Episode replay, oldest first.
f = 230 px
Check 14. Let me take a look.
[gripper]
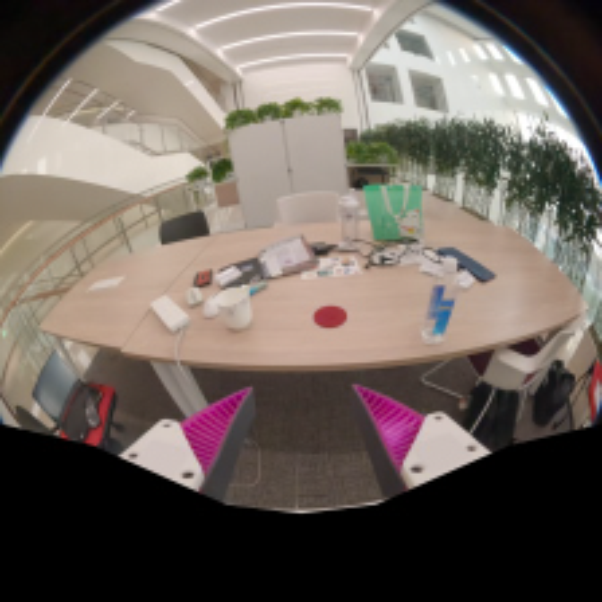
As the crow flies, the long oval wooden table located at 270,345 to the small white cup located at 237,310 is 121 mm.
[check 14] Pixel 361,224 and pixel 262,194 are 2303 mm apart.
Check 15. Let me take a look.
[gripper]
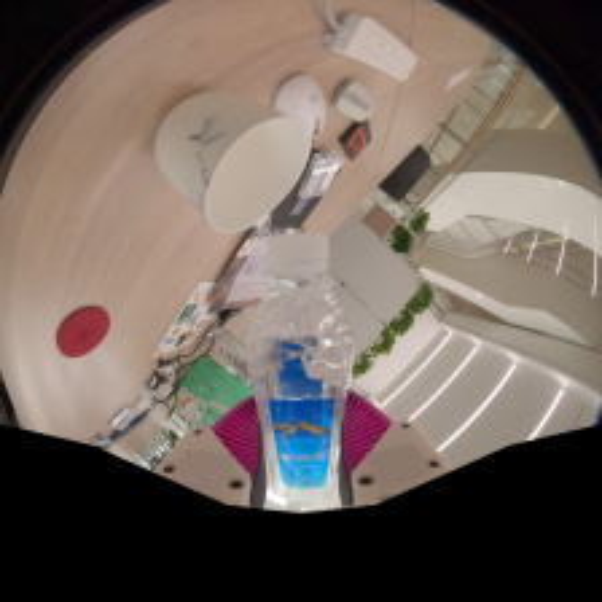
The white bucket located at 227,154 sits 105 mm from the camera.
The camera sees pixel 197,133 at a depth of 103 mm.
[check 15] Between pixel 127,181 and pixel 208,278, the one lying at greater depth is pixel 208,278.
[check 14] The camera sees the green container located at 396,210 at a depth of 911 mm.
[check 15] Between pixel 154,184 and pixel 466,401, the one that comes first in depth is pixel 154,184.
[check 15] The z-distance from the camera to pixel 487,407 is 3236 mm.
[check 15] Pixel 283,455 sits 116 mm from the camera.
